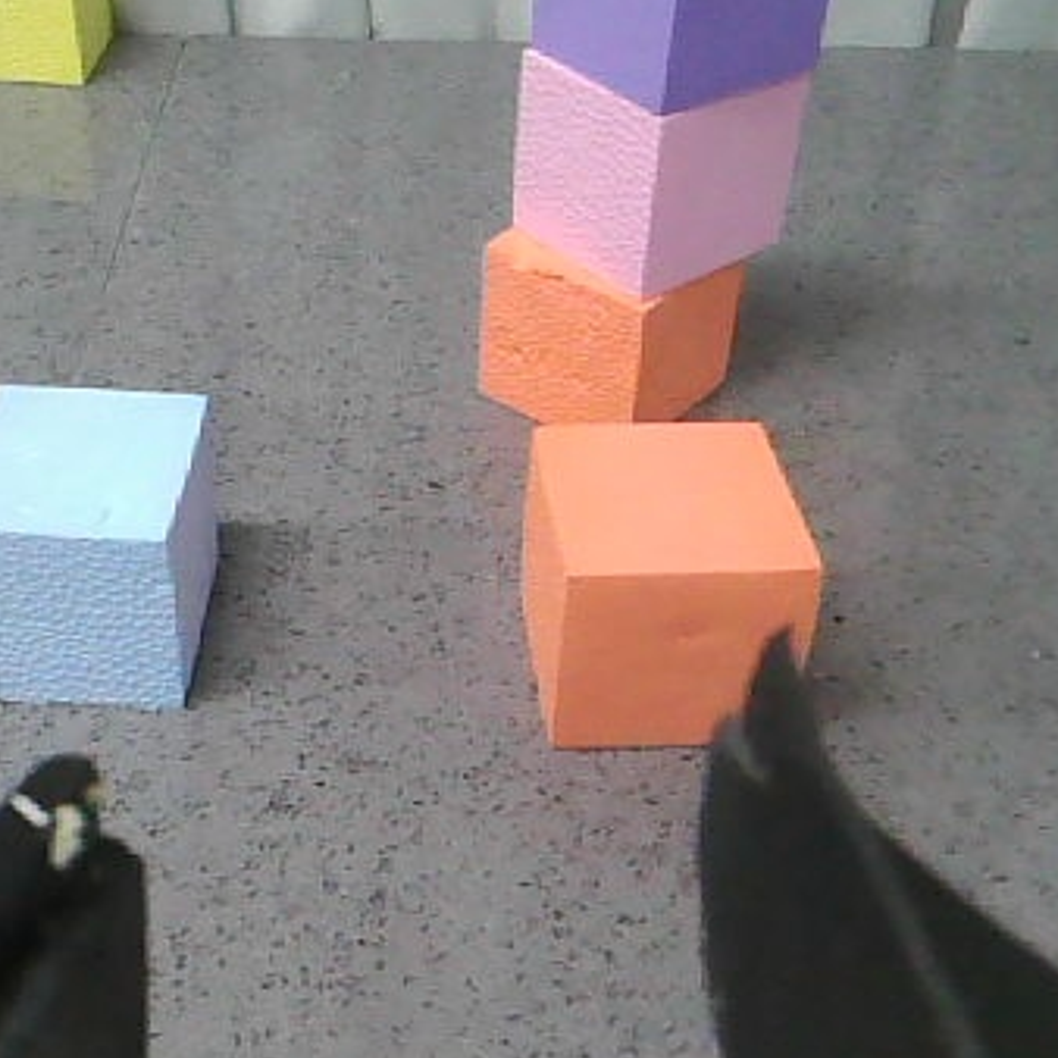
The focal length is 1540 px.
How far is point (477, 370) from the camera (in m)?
0.54
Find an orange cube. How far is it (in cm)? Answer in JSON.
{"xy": [671, 555], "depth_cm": 36.7}
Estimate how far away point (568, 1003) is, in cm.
33.9
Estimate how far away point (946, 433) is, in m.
0.51
